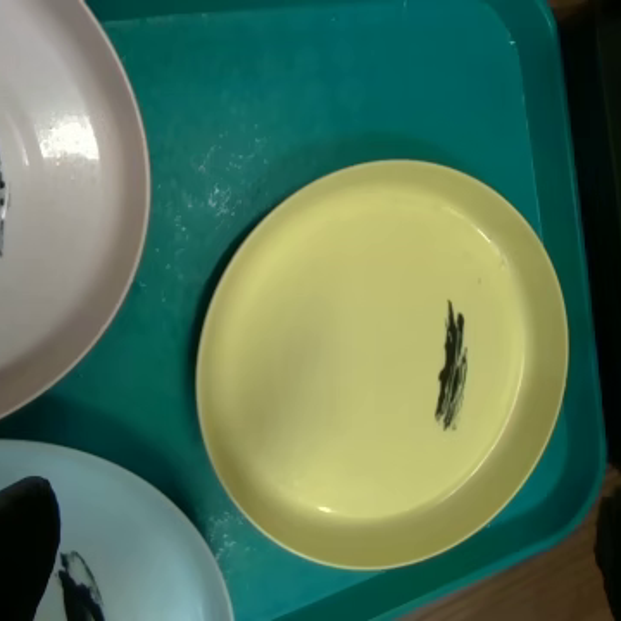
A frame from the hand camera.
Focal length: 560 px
gripper line-up move for the turquoise tray at column 294, row 88: left 1 centimetre, up 5 centimetres
the round white plastic plate at column 137, row 540 lateral offset from the gripper axis: left 8 centimetres
Gripper-view vertical move to the round white plastic plate at column 137, row 540: down
fingertip plane to the round white plastic plate at column 137, row 540: 9 centimetres
